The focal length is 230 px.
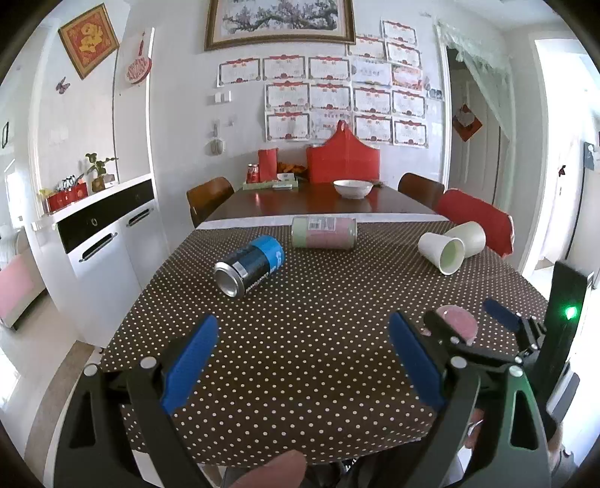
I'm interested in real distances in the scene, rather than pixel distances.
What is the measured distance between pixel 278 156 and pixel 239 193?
0.450 metres

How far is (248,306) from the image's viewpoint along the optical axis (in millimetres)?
345

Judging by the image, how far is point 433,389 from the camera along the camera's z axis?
2.39 inches

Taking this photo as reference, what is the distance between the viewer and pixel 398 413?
0.175 metres

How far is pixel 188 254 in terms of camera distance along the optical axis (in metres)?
0.497

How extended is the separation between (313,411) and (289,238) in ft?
1.405

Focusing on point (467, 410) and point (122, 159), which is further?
point (122, 159)

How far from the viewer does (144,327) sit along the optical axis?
0.281 meters

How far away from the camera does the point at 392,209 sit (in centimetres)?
79.4

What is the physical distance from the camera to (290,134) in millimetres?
1333

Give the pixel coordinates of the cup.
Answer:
[456, 323]

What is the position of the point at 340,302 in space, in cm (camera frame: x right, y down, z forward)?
(6.0, 8.0, 34.6)

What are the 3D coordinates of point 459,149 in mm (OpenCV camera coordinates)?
(1771, -1130, 1956)

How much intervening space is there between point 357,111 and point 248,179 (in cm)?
83.3

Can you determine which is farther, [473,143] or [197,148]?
[473,143]

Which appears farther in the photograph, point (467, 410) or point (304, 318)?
point (304, 318)

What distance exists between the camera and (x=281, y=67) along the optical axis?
1.123 meters

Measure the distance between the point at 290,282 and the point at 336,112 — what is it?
1309 millimetres

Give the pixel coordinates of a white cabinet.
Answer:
(101, 240)

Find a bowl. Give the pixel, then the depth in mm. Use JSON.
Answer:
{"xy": [353, 188], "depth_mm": 901}
